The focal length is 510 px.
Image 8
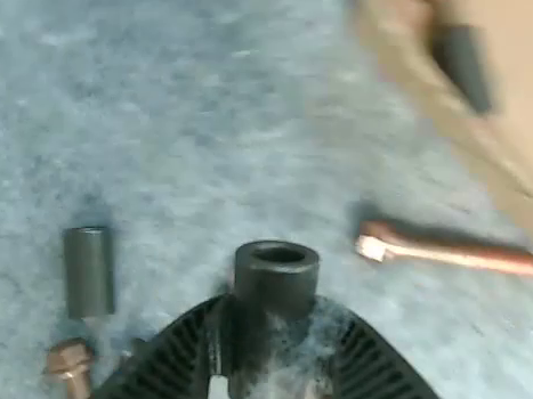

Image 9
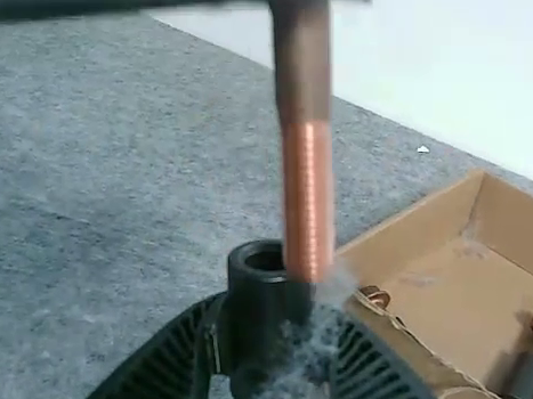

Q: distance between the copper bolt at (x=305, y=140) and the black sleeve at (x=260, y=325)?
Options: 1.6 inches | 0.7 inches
1.6 inches
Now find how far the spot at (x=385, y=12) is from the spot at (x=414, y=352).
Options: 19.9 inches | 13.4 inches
13.4 inches
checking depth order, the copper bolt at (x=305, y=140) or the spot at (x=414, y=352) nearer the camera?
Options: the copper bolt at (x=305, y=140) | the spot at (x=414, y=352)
the copper bolt at (x=305, y=140)
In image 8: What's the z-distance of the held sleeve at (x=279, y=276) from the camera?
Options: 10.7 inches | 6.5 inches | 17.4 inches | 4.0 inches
4.0 inches
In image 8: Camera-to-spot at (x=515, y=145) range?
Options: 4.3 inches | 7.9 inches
7.9 inches
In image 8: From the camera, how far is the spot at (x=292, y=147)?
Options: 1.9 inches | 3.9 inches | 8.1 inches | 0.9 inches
8.1 inches
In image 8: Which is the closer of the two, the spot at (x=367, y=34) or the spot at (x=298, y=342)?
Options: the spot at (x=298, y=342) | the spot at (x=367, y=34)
the spot at (x=298, y=342)
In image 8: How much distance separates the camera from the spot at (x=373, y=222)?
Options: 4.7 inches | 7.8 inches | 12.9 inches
7.8 inches
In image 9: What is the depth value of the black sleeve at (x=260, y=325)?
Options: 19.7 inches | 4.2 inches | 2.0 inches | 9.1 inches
4.2 inches
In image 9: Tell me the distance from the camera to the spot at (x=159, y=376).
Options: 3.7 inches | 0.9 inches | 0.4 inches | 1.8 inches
3.7 inches
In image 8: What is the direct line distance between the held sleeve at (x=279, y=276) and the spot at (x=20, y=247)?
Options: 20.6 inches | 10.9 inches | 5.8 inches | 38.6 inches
5.8 inches
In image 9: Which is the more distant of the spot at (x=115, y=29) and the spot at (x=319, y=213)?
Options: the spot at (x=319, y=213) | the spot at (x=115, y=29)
the spot at (x=115, y=29)
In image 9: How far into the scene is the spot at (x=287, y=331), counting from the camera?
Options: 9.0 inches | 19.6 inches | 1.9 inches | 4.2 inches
4.2 inches
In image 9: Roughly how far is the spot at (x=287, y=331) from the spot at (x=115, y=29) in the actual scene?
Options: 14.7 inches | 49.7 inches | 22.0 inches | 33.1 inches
22.0 inches
